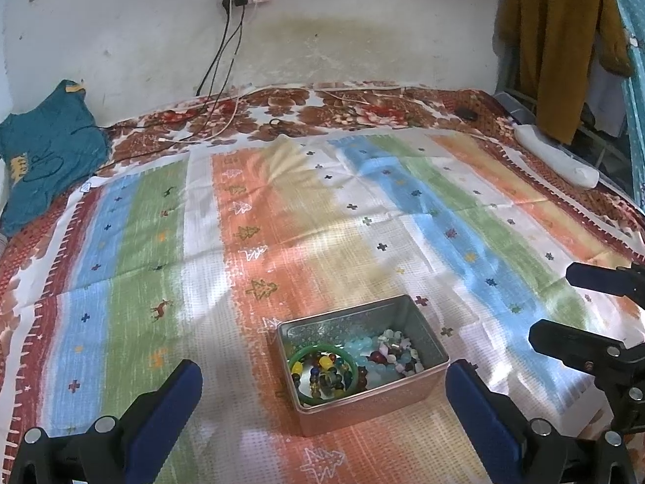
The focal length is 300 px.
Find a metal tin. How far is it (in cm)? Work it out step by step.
Pixel: (335, 327)
Edges: (349, 307), (379, 416)
Size in pixels = √((379 − 349)² + (416 − 307)²) = 113 px
Physical size ≈ 11.1 cm
Distance = focal length × physical size ÷ size in pixels = 300 × 11.1 ÷ 113 = 29.5 cm
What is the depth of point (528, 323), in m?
0.357
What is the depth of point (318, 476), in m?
0.228
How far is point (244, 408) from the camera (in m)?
0.273
